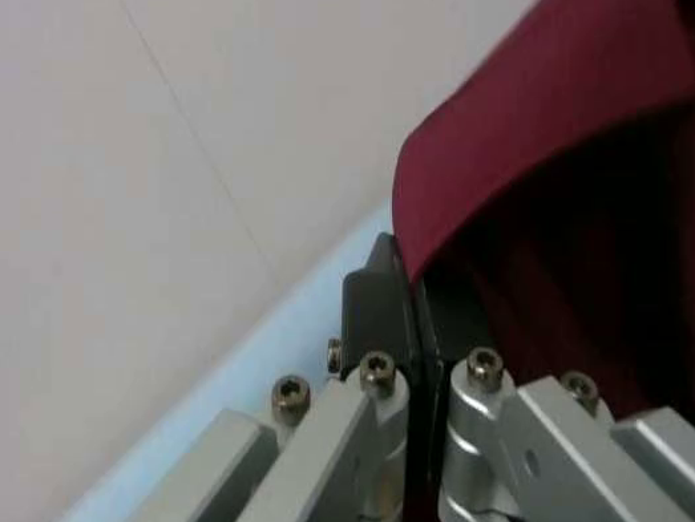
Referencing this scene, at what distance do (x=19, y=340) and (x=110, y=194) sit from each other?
0.19 metres

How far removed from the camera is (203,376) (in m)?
0.66

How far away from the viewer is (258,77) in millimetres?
656

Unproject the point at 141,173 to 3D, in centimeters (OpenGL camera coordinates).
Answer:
(-29.3, 9.3, -62.1)

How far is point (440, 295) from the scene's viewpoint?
0.12 meters

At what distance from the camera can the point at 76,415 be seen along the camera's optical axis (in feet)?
2.02

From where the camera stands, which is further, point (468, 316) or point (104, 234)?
point (104, 234)

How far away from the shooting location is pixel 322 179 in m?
0.69

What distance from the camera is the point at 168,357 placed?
642mm

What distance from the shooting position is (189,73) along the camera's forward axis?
2.070 ft

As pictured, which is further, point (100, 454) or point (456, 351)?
point (100, 454)

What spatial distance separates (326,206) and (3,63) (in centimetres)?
45.0

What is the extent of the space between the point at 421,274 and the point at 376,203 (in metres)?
0.60

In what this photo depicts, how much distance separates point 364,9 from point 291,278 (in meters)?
0.34

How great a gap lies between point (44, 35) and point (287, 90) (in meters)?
0.32

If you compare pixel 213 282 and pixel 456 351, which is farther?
pixel 213 282

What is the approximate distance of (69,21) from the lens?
23.15 inches

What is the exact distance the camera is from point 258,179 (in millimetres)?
663

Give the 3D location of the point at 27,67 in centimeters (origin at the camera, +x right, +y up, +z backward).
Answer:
(-42.2, 19.2, -57.8)

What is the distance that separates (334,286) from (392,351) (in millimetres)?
586

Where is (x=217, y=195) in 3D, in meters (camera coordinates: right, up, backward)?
(-0.193, 0.072, -0.649)
